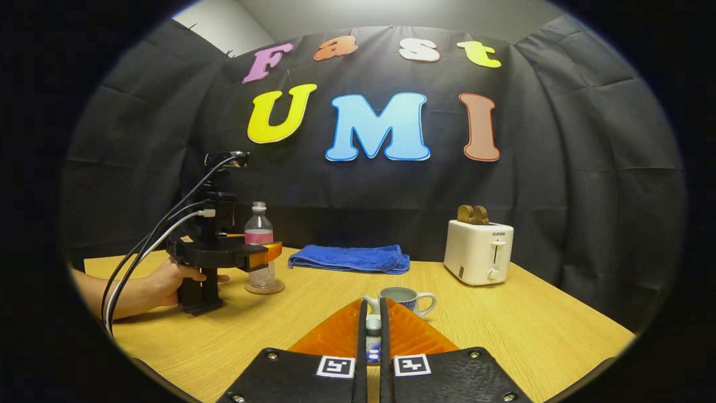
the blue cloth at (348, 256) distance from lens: 61.5 cm.
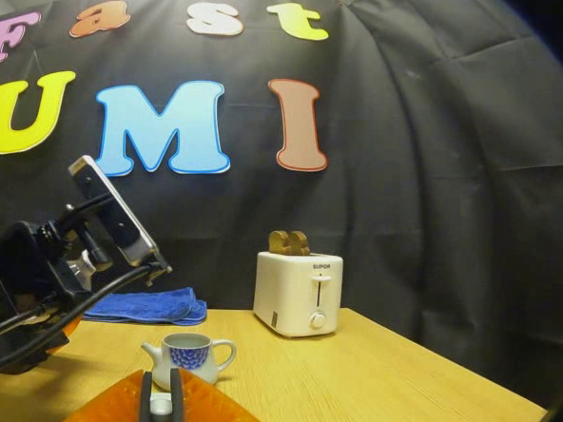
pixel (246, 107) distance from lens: 79.3 cm.
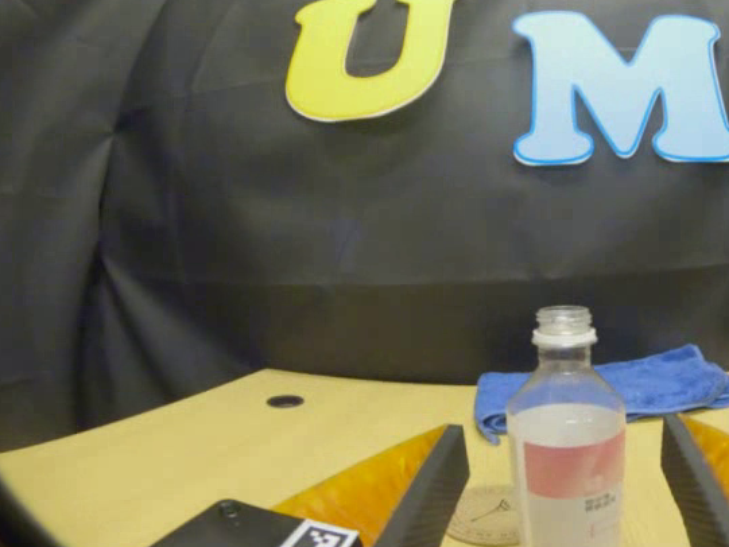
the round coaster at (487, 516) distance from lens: 30.0 cm.
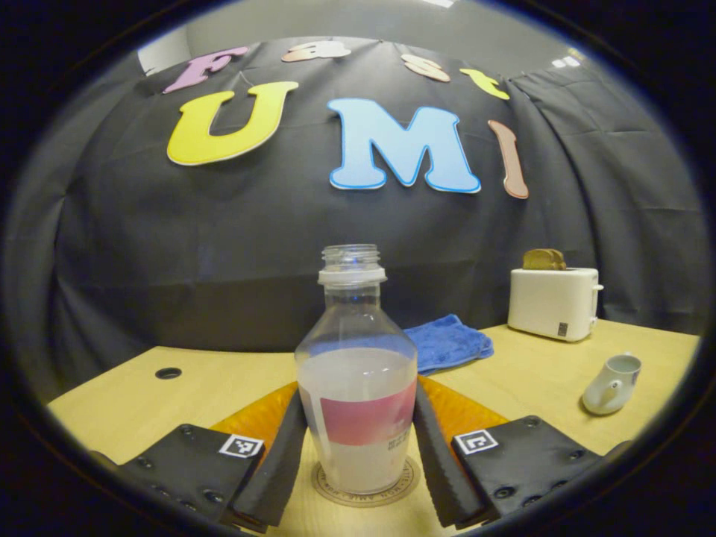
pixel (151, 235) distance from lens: 39.7 cm.
